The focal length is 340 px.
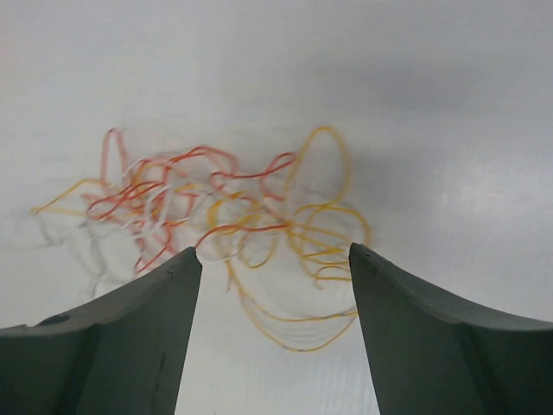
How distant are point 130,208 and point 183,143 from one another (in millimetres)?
80

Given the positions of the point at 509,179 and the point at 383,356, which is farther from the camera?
the point at 509,179

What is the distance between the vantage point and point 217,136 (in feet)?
0.859

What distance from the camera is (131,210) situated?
0.298 meters

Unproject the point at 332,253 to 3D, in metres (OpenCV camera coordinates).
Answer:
(0.042, 0.031, 0.245)

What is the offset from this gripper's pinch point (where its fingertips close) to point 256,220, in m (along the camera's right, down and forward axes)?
(-0.013, -0.011, 0.110)

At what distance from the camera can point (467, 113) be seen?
0.685 feet

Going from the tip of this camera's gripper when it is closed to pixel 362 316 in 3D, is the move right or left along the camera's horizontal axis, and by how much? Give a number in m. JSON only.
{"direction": "right", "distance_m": 0.036}

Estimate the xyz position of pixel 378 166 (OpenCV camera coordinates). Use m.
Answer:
(0.070, -0.031, 0.228)

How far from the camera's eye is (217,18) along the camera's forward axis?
0.252 meters

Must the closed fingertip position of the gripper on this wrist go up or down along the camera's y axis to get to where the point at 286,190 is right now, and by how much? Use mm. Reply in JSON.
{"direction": "up", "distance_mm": 33}

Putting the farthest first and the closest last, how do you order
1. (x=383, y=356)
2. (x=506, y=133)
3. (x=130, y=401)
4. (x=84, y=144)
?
(x=84, y=144)
(x=506, y=133)
(x=383, y=356)
(x=130, y=401)

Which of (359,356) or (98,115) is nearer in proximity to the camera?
(359,356)

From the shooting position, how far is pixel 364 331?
0.129 m

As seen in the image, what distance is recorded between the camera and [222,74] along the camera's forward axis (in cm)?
25.5

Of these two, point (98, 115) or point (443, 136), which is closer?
point (443, 136)

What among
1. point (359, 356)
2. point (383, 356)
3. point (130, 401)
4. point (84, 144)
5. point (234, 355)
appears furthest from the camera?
point (84, 144)

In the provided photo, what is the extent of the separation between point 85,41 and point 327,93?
0.221m

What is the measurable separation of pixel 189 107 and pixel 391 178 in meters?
0.164

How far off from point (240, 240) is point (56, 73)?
0.233 metres

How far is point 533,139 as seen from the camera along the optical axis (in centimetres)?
20.0

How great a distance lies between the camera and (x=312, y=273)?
9.90 inches

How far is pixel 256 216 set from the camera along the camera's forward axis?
25.9cm

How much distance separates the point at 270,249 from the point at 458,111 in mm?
159

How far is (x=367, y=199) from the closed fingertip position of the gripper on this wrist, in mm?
109

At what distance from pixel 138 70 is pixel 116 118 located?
4.6cm

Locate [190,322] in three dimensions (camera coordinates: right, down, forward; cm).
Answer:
(-3.3, 4.3, 13.2)
